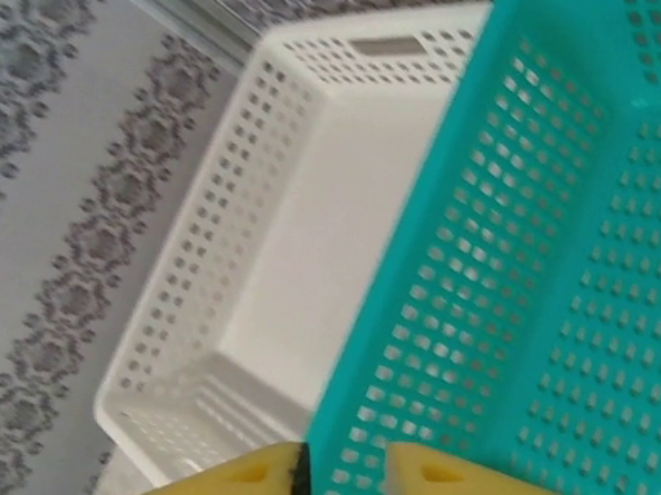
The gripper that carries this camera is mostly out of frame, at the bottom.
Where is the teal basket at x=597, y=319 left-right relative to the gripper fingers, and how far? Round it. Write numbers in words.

thirteen centimetres right

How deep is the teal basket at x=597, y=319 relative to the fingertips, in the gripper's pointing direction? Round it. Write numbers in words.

twenty centimetres

